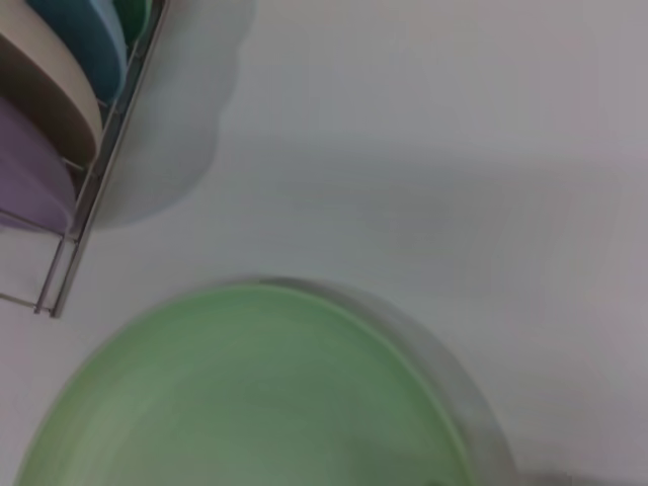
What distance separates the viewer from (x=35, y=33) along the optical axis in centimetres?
22.7

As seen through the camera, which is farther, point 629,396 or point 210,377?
point 210,377

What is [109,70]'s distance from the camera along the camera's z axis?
0.958 feet

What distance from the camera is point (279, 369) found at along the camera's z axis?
278 millimetres

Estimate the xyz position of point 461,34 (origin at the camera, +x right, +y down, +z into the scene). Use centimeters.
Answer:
(6.2, -9.9, 29.2)

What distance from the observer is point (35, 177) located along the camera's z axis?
23.6cm

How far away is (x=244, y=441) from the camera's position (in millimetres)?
277

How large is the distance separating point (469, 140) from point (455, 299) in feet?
0.239

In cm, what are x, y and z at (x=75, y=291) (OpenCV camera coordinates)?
(-13.7, 2.5, 33.2)

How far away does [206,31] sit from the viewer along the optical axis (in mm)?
345

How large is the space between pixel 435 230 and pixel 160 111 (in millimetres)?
170

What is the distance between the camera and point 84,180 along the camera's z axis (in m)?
0.320

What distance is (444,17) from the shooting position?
297 mm

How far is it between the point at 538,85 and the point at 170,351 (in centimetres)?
20.9

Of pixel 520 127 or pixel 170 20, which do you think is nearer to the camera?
pixel 520 127

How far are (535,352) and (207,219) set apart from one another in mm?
170

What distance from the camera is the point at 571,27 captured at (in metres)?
0.275

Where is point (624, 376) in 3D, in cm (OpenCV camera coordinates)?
(11.2, 5.0, 23.6)

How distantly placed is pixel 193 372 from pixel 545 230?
172mm

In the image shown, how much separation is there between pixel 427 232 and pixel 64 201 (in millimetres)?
156
